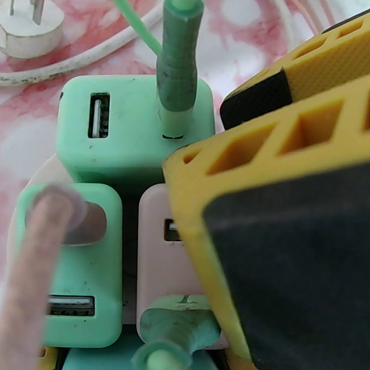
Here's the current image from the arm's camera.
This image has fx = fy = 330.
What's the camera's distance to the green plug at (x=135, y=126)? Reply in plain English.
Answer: From the lens, the green plug at (x=135, y=126) is about 2.8 in away.
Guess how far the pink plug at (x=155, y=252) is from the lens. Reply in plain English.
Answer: The distance between the lens and the pink plug at (x=155, y=252) is 2.7 in.
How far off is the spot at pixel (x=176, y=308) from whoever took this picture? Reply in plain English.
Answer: The scene depth at the spot at pixel (x=176, y=308) is 2.5 in.
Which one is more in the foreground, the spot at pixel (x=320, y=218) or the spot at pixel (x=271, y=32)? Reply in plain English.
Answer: Of the spot at pixel (x=320, y=218) and the spot at pixel (x=271, y=32), the lower depth value goes to the spot at pixel (x=320, y=218).
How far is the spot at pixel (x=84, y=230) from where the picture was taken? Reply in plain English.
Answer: The z-distance from the camera to the spot at pixel (x=84, y=230) is 2.5 in.
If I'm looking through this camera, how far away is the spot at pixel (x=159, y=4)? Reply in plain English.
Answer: The range from the camera to the spot at pixel (x=159, y=4) is 6.5 in.
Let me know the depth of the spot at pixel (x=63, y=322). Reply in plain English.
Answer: From the lens, the spot at pixel (x=63, y=322) is about 2.6 in away.
